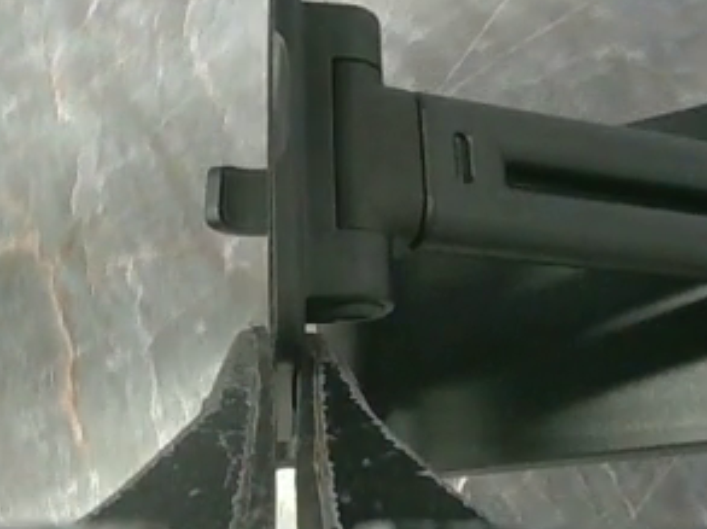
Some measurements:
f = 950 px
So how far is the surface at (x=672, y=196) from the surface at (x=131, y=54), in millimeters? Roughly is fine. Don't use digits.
two hundred forty-one millimetres

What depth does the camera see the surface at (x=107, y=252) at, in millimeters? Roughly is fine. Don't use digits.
three hundred twenty-one millimetres

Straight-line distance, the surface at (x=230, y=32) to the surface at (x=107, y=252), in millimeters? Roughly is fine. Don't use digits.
ninety-two millimetres

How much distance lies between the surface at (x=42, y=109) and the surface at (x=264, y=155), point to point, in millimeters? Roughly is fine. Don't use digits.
ninety-five millimetres

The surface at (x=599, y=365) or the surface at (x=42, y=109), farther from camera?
the surface at (x=42, y=109)

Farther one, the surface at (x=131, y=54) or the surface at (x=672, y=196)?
the surface at (x=131, y=54)

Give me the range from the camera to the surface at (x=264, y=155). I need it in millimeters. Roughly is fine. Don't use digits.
three hundred nineteen millimetres

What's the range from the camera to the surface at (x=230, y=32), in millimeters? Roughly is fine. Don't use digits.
three hundred forty millimetres

